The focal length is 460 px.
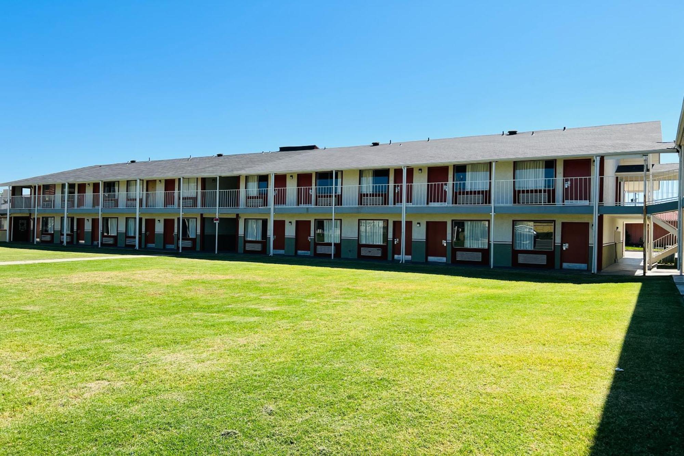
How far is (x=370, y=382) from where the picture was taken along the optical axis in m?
4.74

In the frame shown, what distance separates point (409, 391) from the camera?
449 cm

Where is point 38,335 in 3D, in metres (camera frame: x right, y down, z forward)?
(-4.29, 1.52, 6.52)

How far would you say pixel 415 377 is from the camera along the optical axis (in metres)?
4.87

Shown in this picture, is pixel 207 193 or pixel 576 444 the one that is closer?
pixel 576 444

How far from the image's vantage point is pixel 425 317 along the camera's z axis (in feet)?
26.5

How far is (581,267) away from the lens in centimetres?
1928

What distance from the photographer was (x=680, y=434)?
365 centimetres

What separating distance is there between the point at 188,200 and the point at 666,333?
2802 centimetres

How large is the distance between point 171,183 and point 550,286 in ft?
84.4

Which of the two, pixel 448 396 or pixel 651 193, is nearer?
pixel 448 396

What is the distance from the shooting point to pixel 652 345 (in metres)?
6.09

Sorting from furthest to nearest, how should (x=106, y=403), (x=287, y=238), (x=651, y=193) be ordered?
(x=287, y=238)
(x=651, y=193)
(x=106, y=403)

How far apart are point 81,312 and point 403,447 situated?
6927 millimetres

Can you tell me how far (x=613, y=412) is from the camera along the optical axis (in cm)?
404

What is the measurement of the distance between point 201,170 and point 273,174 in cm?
705

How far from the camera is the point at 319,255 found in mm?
25500

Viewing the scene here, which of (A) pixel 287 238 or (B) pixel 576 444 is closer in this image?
(B) pixel 576 444

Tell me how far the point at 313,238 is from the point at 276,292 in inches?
578

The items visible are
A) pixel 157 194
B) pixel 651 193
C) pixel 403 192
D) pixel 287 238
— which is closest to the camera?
pixel 651 193

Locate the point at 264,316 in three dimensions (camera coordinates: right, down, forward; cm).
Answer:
(-135, 155, 810)

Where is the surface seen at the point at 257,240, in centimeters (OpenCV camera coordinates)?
(-513, 76, 2784)

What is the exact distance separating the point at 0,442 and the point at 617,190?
25.4m
